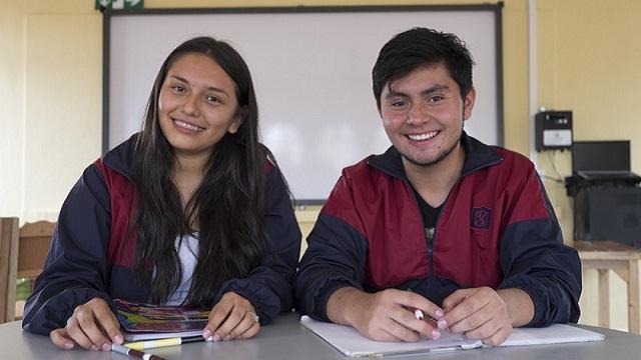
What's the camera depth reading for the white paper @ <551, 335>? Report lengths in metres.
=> About 2.0 metres.
